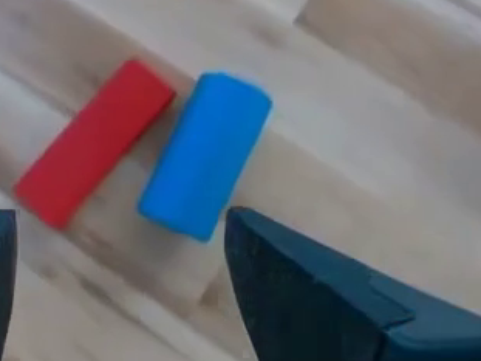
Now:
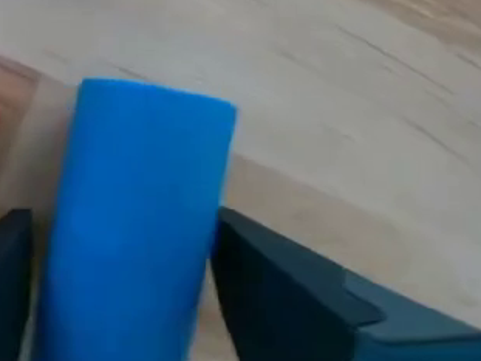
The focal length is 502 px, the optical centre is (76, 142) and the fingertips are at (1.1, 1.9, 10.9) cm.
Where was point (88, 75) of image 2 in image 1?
[208, 71]
